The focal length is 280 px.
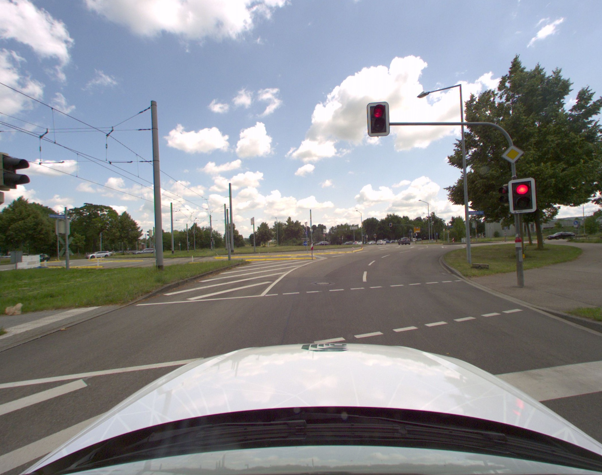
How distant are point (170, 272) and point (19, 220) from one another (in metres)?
61.8

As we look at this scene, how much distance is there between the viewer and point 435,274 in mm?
11171

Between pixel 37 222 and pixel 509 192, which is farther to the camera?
pixel 37 222

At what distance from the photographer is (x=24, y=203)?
56.1 metres

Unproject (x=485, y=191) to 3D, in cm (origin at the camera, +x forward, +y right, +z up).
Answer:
(1570, 1111, 270)

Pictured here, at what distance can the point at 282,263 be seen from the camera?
1775 centimetres

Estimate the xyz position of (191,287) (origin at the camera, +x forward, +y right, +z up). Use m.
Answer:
(9.53, -3.62, -1.66)

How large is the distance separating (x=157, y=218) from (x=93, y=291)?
20.9ft

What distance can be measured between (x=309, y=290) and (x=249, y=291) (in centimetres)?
182

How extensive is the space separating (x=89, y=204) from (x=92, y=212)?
7.46 ft

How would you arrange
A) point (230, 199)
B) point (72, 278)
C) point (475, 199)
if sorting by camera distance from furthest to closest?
1. point (230, 199)
2. point (475, 199)
3. point (72, 278)

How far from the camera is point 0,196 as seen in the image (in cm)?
509

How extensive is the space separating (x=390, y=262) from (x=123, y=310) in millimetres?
13874

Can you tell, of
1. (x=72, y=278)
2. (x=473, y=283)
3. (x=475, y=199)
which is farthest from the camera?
(x=475, y=199)

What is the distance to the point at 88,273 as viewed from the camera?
1683 cm

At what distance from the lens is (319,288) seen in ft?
27.4

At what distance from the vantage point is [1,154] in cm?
513

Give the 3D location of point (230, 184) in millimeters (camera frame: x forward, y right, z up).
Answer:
(34981, -8573, 6530)

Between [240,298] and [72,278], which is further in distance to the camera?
[72,278]

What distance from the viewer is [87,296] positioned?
7.88 meters

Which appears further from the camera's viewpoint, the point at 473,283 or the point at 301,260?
the point at 301,260

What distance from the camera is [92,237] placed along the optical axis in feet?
238

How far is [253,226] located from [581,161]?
27610mm
